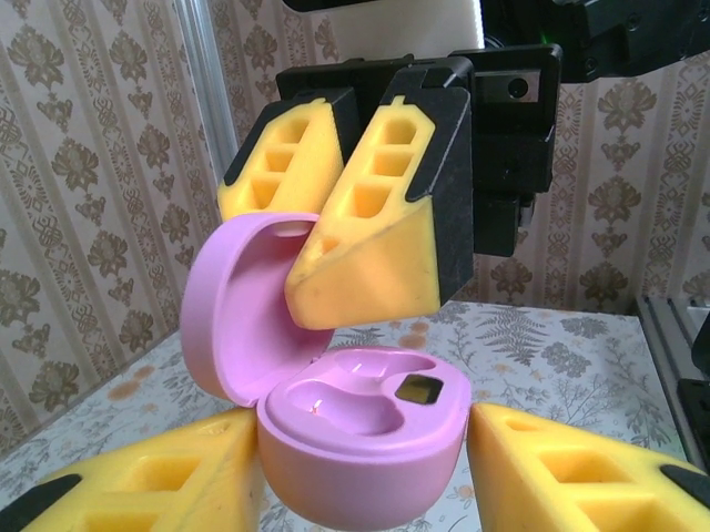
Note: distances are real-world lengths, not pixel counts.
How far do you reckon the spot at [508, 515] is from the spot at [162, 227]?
774 millimeters
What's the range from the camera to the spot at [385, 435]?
71 millimeters
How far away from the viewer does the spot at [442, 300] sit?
116 millimeters
